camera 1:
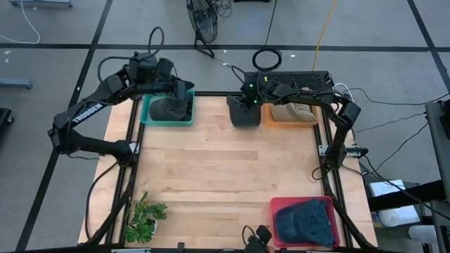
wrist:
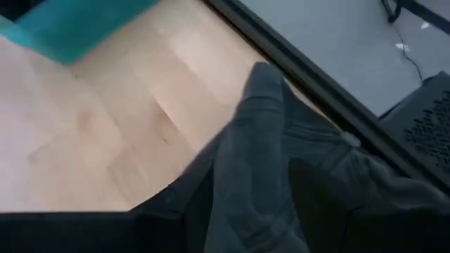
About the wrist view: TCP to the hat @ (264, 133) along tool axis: 4.7 cm
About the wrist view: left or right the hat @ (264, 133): right
